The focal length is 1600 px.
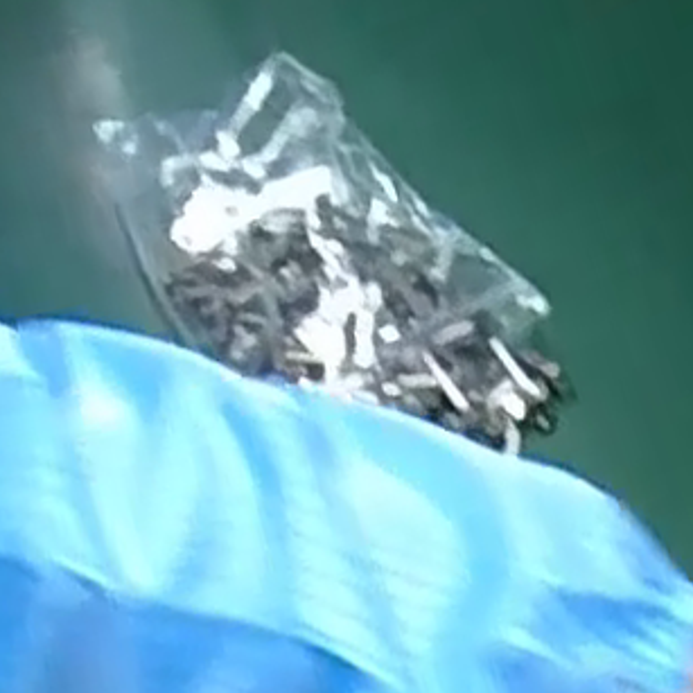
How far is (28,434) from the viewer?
1.069 ft

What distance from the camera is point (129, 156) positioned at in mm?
527

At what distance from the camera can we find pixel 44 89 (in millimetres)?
626

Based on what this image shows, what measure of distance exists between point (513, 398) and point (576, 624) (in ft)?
0.439

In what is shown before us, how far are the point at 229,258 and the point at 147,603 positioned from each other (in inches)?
7.56

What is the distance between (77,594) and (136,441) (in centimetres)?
4.1

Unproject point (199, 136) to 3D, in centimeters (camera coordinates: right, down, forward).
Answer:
(-4.8, -6.9, 52.2)

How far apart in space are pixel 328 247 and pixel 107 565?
0.607 ft

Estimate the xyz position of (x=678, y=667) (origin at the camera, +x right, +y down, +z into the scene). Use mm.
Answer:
(68, 65, 333)

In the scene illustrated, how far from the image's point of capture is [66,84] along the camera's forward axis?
628 mm

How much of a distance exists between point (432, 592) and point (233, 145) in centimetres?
21.5

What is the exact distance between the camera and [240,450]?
0.344 meters

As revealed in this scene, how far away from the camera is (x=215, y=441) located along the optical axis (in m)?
0.344

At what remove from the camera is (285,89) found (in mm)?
517

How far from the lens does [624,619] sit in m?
0.334

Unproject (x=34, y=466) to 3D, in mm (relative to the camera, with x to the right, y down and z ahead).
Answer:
(-62, 23, 323)

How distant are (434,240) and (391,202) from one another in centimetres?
1.7

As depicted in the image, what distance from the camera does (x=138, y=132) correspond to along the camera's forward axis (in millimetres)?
525
